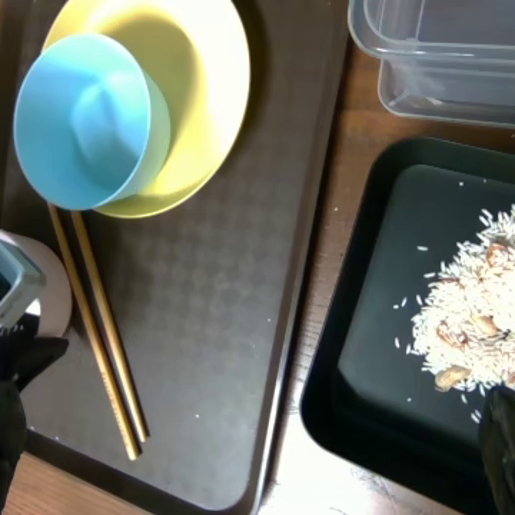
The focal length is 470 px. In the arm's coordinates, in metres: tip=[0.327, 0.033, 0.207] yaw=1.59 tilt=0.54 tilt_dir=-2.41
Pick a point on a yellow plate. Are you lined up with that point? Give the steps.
Yellow plate: at (182, 36)
Going straight down, the gripper lands at: (373, 302)
Gap right in the picture ≈ -0.133 m
Gap up in the picture ≈ 0.186 m
Picture right, in the arm's axes = (cos(yaw), sin(yaw)) = (cos(1.59), sin(1.59)) = (-0.019, 1.000)
Picture up, in the arm's axes = (-sin(yaw), cos(yaw)) = (-1.000, -0.019)
Move = gap right · picture right + gap up · picture up = -0.133 · (-0.019, 1.000) + 0.186 · (-1.000, -0.019) = (-0.183, -0.137) m
Target = tip + move = (0.327, 0.033) + (-0.183, -0.137) = (0.144, -0.104) m
Distance to move = √((-0.183)² + (-0.137)²) = 0.229 m
Lined up (within 0.02 m)? 0.229 ≥ 0.02, so no
